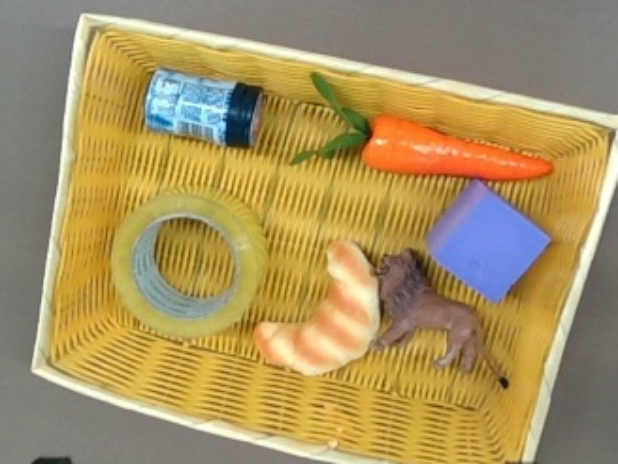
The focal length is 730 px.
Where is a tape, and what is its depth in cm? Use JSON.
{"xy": [181, 315], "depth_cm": 55.4}
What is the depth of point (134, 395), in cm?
56.0
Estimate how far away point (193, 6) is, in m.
0.561
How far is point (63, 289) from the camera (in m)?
0.559
